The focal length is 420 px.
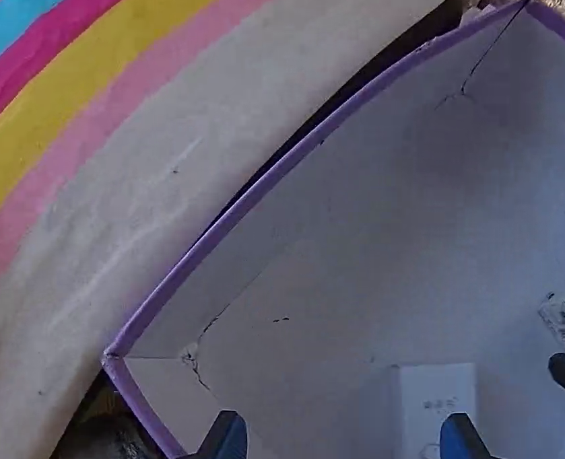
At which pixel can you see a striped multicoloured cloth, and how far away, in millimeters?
(79,13), 193 millimeters

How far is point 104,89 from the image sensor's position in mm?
173

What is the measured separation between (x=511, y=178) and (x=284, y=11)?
0.197 meters

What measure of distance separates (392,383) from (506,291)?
102 mm

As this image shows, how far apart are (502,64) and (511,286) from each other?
0.153 metres

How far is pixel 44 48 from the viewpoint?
0.185 meters

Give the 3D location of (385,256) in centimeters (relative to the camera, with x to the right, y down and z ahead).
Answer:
(6.4, 1.6, 25.2)

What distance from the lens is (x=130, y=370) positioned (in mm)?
137

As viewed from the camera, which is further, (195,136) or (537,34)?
(537,34)

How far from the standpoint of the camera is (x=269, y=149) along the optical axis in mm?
164

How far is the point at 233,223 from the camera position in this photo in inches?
6.13

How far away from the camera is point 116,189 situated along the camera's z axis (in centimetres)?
15.6

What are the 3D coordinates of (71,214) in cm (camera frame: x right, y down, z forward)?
(-8.5, -0.9, 15.2)

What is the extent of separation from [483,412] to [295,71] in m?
0.226

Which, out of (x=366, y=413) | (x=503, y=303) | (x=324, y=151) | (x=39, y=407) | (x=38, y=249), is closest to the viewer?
(x=39, y=407)

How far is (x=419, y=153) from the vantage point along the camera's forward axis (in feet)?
0.893

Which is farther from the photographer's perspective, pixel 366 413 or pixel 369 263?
pixel 369 263

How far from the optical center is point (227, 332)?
231mm
